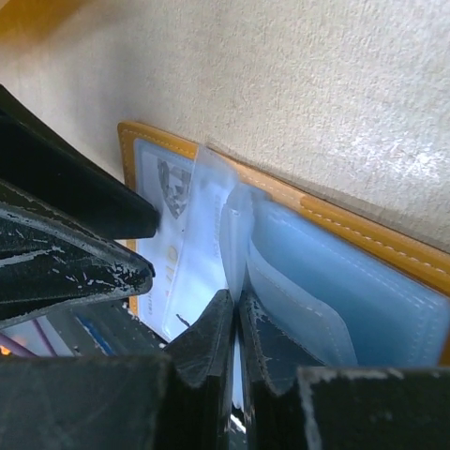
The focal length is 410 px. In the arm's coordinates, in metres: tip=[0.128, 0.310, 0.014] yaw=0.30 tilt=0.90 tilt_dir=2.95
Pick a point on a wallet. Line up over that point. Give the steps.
Wallet: pixel (386, 294)
Where the gripper would land: (251, 296)
Offset right in the picture ~ 0.056 m
Offset up in the picture ~ 0.033 m
Picture right, in the arm's axes = (cos(yaw), sin(yaw)) = (cos(0.30), sin(0.30)) = (0.955, 0.296)
Picture up, in the arm's axes = (-sin(yaw), cos(yaw)) = (-0.296, 0.955)
Move = offset right * picture right + offset up * picture up = 0.056 * (0.955, 0.296) + 0.033 * (-0.296, 0.955) = (0.044, 0.048) m
Target = tip + move = (0.128, 0.310) + (0.044, 0.048) = (0.172, 0.358) m
Length of the move = sqrt(0.044**2 + 0.048**2) = 0.065 m
Lined up already (within 0.02 m)? 0.065 >= 0.02, so no
